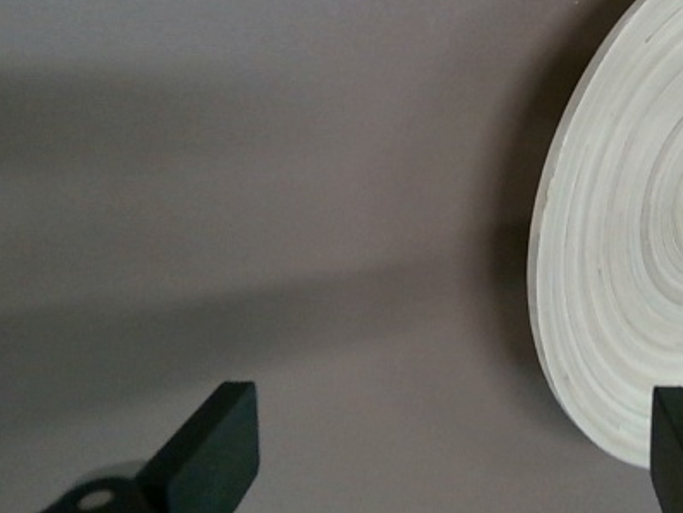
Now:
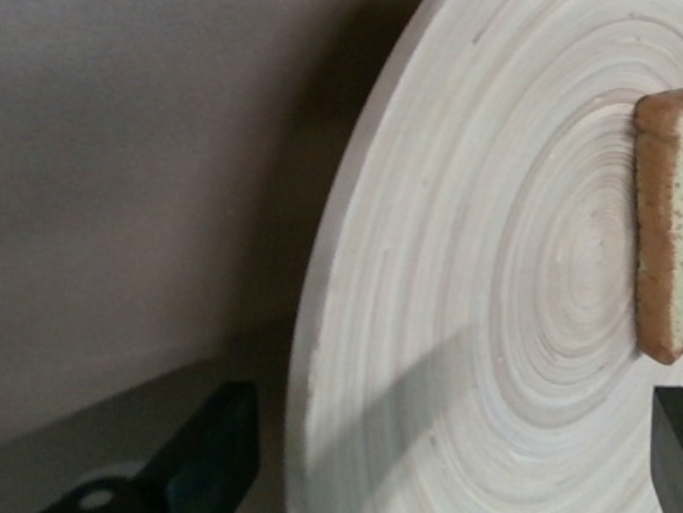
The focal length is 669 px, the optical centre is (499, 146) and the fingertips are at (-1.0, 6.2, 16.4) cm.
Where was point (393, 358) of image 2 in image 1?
[583, 213]
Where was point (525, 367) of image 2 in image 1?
[662, 254]
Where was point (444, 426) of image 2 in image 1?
[607, 268]
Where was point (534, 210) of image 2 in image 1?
[677, 152]
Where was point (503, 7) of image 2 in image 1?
[664, 23]
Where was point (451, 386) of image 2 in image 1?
[614, 246]
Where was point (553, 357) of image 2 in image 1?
out of view
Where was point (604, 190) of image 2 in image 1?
out of view
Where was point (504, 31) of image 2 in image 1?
[664, 38]
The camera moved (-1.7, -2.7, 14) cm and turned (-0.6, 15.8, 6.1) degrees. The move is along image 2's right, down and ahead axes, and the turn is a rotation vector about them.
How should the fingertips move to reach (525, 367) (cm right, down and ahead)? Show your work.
Same point in image 1: (662, 254)
Lens distortion: small
Corrected for the turn = (662, 254) rotated by (0.6, -15.8, -6.1) degrees = (484, 236)
Shift in y = 236 - 367 = -131 px
Pixels from centre = 236 - 146 = 90 px
Depth = (focal length × move down - pixels from centre × move ahead) / shift = (669 × (-2.7) - 90 × 14) / (-131) = (-1806.3 - 1260) / (-131) = -3066.3 / (-131) = 23.4 cm
Right of the camera = (x - centre x) × depth / focal length = (525 - 499) × 23.4 / 669 = 0.9 cm
Down from the camera = (y - centre y) × depth / focal length = (367 - 146) × 23.4 / 669 = 7.7 cm
Offset = (right, down, depth) - fingertips = (0.9, 7.7, 23.4) - (-1.0, 6.2, 16.4) = (1.9, 1.5, 7.0) cm
Would closing now pinch that exact spot? no
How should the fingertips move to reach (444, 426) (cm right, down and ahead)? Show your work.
Same point in image 1: (607, 268)
Lens distortion: small
Corrected for the turn = (607, 268) rotated by (0.6, -15.8, -6.1) degrees = (433, 257)
Shift in y = 257 - 426 = -169 px
Pixels from centre = 257 - 146 = 111 px
Depth = (focal length × move down - pixels from centre × move ahead) / shift = (669 × (-2.7) - 111 × 14) / (-169) = (-1806.3 - 1554) / (-169) = -3360.3 / (-169) = 19.9 cm
Right of the camera = (x - centre x) × depth / focal length = (444 - 499) × 19.9 / 669 = -1.6 cm
Down from the camera = (y - centre y) × depth / focal length = (426 - 146) × 19.9 / 669 = 8.3 cm
Offset = (right, down, depth) - fingertips = (-1.6, 8.3, 19.9) - (-1.0, 6.2, 16.4) = (-0.6, 2.1, 3.5) cm
Would closing now pinch that exact spot? no
